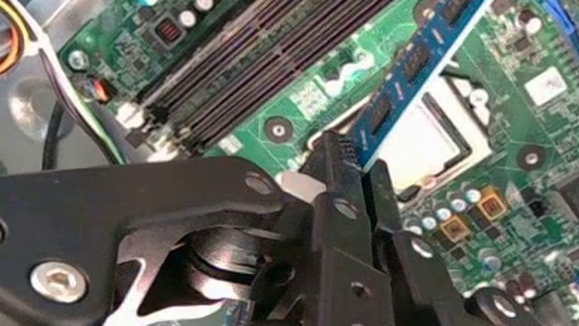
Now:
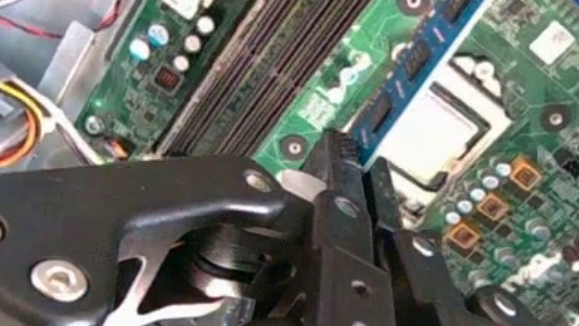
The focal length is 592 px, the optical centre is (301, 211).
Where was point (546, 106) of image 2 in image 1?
[526, 145]
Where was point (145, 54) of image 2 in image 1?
[151, 0]
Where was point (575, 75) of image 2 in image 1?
[559, 121]
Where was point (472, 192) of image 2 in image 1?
[438, 211]
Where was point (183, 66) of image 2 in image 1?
[189, 22]
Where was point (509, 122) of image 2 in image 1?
[489, 152]
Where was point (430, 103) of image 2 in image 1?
[422, 116]
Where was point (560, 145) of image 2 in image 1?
[528, 184]
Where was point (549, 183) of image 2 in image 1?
[510, 218]
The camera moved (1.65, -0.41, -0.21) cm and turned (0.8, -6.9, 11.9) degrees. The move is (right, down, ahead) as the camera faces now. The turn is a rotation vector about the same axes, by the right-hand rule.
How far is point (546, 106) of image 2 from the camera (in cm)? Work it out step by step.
In image 1: (526, 145)
Lens distortion: small
Corrected for the turn = (526, 145) rotated by (-0.8, 6.9, -11.9) degrees = (592, 95)
Disparity in x = 592 − 546 = 46 px
Pixels from centre = 592 − 301 = 291 px
Depth = (focal length × move right − pixels from centre × move ahead) ÷ disparity = (592 × 1.65 − 291 × (-0.21)) ÷ 46 = (976.8 − (-61.11)) ÷ 46 = 1037.91 ÷ 46 = 22.6 cm
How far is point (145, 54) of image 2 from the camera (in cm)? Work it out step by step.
In image 1: (151, 0)
Lens distortion: small
Corrected for the turn = (151, 0) rotated by (-0.8, 6.9, -11.9) degrees = (187, 42)
Disparity in x = 187 − 145 = 42 px
Pixels from centre = 187 − 301 = -114 px
Depth = (focal length × move right − pixels from centre × move ahead) ÷ disparity = (592 × 1.65 − (-114) × (-0.21)) ÷ 42 = (976.8 − 23.94) ÷ 42 = 952.86 ÷ 42 = 22.7 cm
